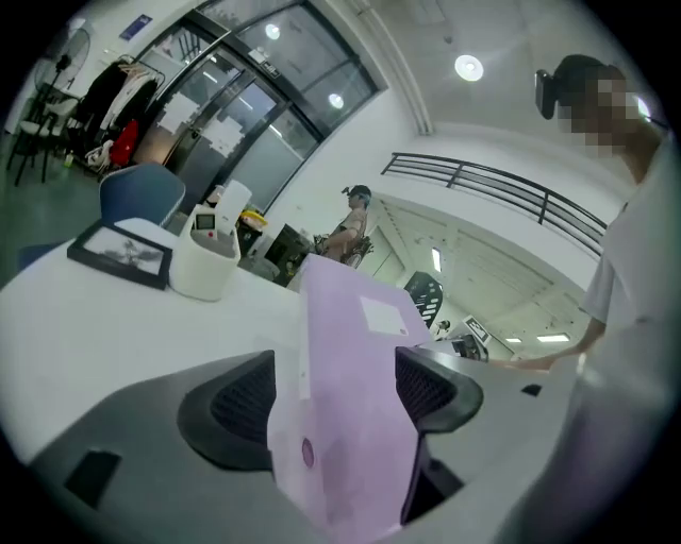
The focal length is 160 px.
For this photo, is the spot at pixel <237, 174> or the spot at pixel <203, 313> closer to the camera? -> The spot at pixel <203, 313>
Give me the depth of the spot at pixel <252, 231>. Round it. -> 221 cm
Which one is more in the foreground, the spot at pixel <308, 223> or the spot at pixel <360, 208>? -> The spot at pixel <360, 208>
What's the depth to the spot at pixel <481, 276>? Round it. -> 289 cm
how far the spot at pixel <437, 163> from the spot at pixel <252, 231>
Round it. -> 360 cm
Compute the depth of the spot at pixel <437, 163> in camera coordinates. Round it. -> 248 cm
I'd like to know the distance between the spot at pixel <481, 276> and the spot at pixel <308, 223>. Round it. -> 398 cm
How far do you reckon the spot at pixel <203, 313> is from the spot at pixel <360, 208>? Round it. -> 149 cm
